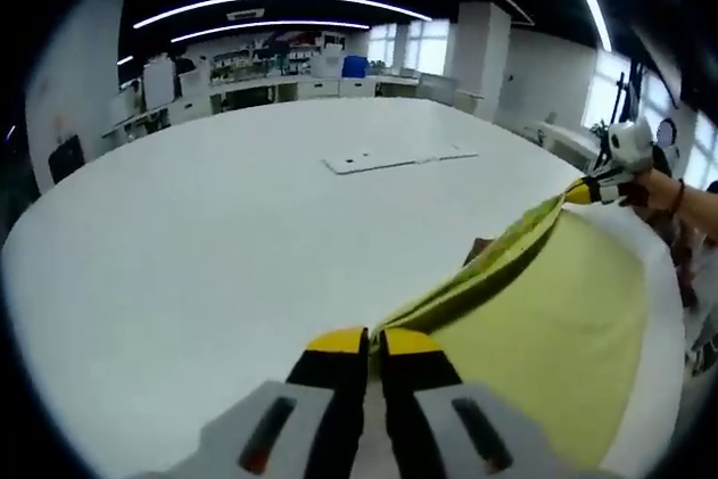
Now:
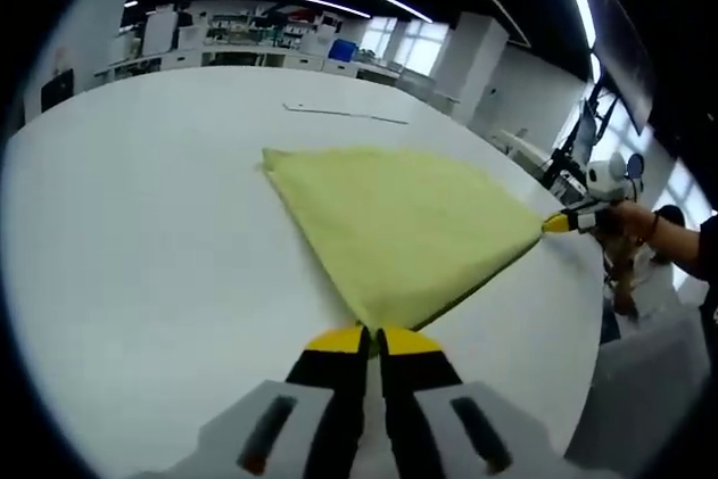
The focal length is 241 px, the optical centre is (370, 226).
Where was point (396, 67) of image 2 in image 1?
[409, 73]
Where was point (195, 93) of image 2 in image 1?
[202, 163]
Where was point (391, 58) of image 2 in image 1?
[402, 64]
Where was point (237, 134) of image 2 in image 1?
[279, 251]
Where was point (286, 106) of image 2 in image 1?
[330, 167]
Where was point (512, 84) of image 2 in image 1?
[527, 67]
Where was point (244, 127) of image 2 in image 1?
[285, 231]
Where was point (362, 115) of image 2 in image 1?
[428, 158]
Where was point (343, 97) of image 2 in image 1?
[390, 131]
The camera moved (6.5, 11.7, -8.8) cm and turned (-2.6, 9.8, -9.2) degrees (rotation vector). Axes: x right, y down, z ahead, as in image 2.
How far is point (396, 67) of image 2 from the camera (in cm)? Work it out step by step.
In image 1: (409, 73)
Lens distortion: too large to triangulate
Depth ≈ 435.3 cm
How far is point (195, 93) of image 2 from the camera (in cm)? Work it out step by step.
In image 1: (202, 163)
Lens distortion: too large to triangulate
Depth ≈ 35.4 cm
